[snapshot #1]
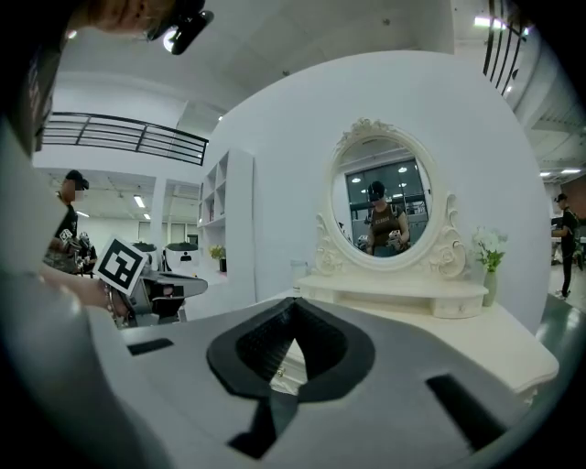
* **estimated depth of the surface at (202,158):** 2894 mm.
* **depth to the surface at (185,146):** 2582 mm.
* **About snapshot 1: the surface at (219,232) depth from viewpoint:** 1550 mm.
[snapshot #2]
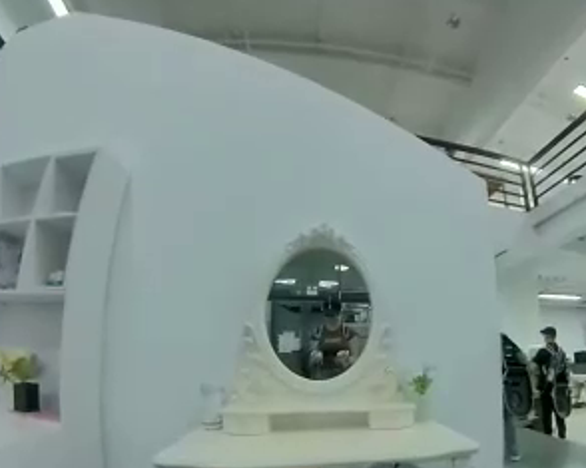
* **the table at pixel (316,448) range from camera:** 756 mm.
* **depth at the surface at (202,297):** 1315 mm.
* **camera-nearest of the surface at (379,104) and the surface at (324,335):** The surface at (324,335).
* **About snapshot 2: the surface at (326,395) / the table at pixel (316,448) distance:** 330 mm.
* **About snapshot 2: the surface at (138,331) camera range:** 1280 mm.
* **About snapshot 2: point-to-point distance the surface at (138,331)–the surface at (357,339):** 962 mm.
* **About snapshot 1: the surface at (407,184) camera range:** 482 mm.
